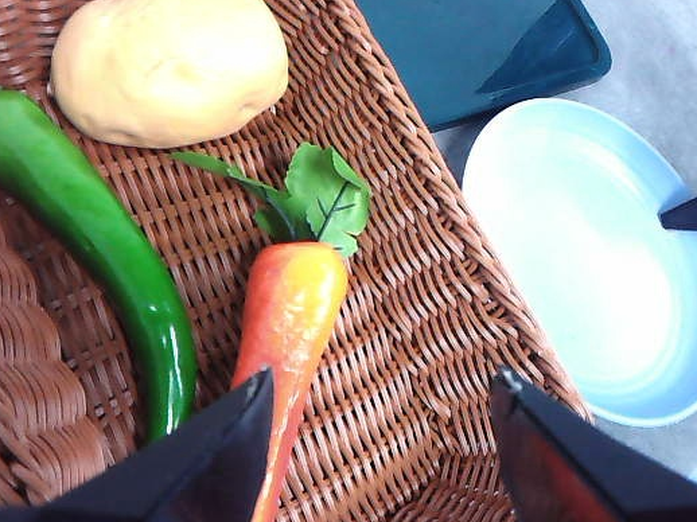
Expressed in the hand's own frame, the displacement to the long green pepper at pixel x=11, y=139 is 0.131 meters to the left, 0.037 meters up and 0.103 meters forward.
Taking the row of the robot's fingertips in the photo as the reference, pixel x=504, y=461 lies below it.
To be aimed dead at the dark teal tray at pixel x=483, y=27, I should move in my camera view up.
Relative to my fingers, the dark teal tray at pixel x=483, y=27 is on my right.
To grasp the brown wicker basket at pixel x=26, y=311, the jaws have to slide left.
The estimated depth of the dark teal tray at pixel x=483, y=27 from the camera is 0.415 meters.
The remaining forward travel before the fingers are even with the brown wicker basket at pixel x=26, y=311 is 0.071 meters.
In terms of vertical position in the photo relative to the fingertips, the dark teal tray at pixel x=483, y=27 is further up.
